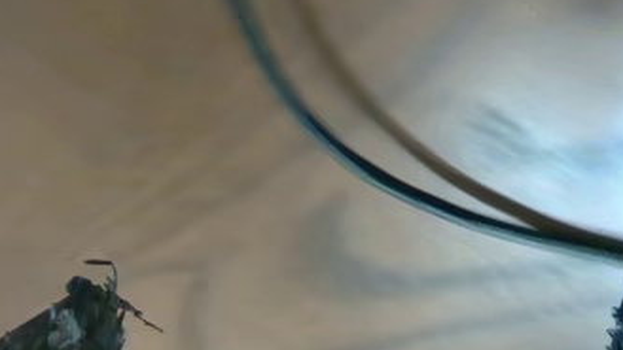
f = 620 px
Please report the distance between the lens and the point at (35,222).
0.262 m

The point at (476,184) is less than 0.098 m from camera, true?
No

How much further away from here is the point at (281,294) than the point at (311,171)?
0.037 m

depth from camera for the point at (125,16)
0.179 m

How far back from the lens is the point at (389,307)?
0.199 m

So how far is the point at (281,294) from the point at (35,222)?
0.113 m

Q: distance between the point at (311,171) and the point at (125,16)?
0.070 m

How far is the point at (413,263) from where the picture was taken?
0.184 m

